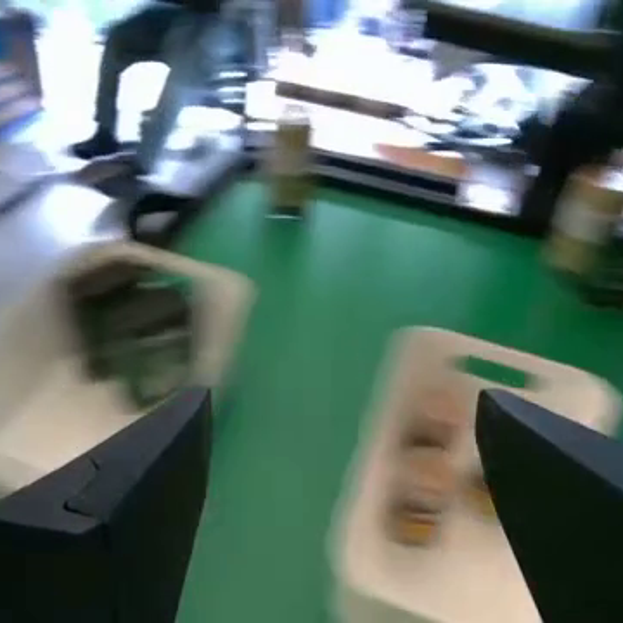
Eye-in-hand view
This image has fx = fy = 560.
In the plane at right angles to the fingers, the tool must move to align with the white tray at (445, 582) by 0.089 metres to the right and 0.207 metres down.
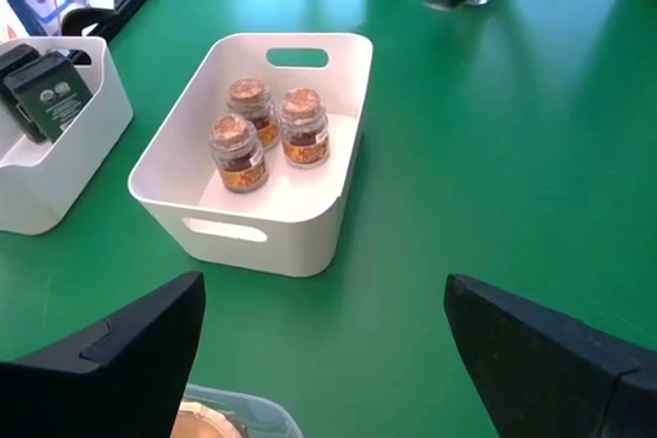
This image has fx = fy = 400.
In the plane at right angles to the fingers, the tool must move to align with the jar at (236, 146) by 0.044 metres to the left and 0.007 metres up.
